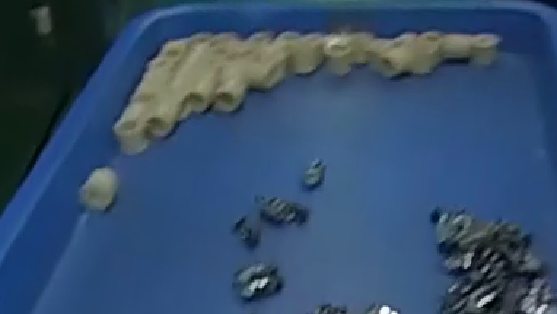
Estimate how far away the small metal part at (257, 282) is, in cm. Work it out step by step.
Edges: (234, 289), (279, 272)
True size ≈ 2.6 cm
Size in pixels = sqrt((279 - 234)^2 + (289 - 272)^2) = 48 px
Focal length ≈ 910 px
Depth = focal length * true size / size in pixels = 910 * 2.6 / 48 = 49.3 cm
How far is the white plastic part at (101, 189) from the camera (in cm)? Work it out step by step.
Edges: (102, 167), (102, 212)
True size ≈ 2.9 cm
Size in pixels = 212 - 167 = 45 px
Depth = focal length * true size / size in pixels = 910 * 2.9 / 45 = 58.6 cm
